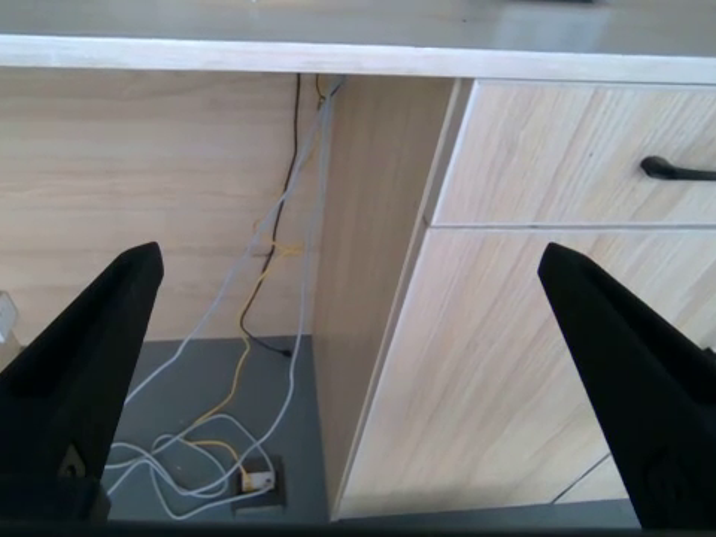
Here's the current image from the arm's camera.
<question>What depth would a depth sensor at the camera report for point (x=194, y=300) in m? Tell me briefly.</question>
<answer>1.149 m or so.</answer>
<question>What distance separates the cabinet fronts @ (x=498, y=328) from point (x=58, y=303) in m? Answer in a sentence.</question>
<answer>That's roughly 1.001 m.</answer>
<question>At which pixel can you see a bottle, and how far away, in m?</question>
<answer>The camera can't see the bottle from here.</answer>
